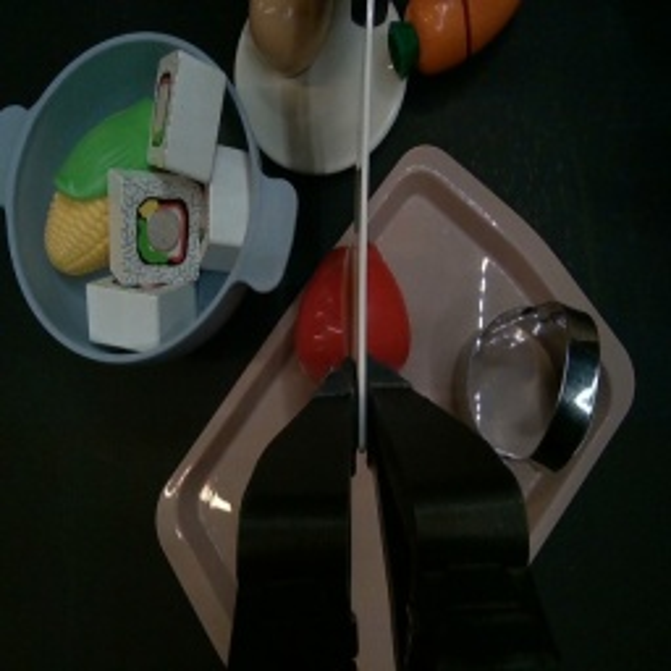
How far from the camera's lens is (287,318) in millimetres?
233

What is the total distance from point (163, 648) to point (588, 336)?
236 millimetres

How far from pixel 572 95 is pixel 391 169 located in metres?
0.116

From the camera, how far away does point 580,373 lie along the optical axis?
150 mm

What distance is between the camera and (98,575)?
0.752ft

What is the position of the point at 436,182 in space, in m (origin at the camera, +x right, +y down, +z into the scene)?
(0.059, -0.067, 0.238)

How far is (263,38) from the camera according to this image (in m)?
0.232

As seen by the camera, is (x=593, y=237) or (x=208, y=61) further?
(x=593, y=237)

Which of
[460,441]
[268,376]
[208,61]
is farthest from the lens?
[268,376]

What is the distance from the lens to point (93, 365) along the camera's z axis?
248 mm

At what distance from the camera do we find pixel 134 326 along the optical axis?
0.196 metres

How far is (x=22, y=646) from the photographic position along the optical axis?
22.8cm

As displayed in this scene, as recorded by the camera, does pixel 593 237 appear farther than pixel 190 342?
Yes

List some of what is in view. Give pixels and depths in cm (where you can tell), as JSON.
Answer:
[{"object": "red apple", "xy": [349, 307]}, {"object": "knife", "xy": [365, 237]}, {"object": "pink tray", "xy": [234, 452], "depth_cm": 23.3}]

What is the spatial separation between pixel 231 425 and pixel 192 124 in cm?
11.8

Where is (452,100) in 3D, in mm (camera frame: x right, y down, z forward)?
(73, -110, 256)

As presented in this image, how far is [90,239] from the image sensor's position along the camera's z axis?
0.206m

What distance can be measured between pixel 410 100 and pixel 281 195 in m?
0.114
